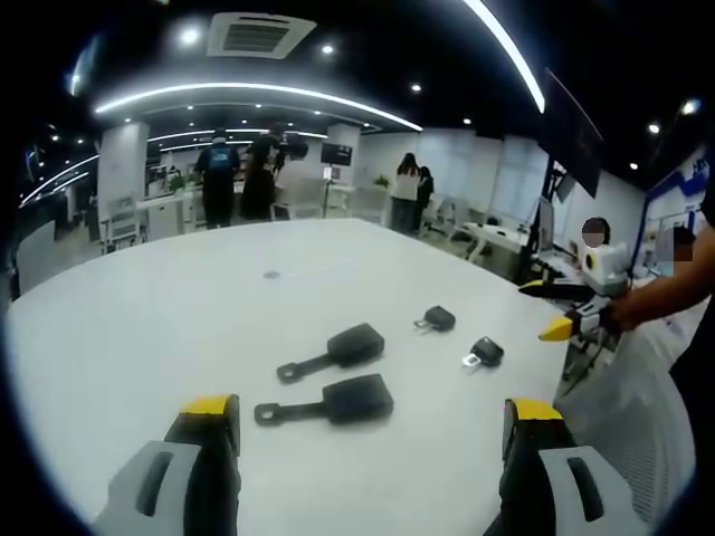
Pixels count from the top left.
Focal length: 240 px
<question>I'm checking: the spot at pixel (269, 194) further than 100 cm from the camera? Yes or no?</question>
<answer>yes</answer>
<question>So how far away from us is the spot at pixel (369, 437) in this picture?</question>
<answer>22.1 cm</answer>
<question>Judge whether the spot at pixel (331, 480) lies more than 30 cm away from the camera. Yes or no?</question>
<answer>no</answer>
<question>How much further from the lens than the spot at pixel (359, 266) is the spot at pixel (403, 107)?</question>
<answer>384.0 cm</answer>
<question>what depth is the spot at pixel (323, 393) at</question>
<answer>24.9 cm</answer>
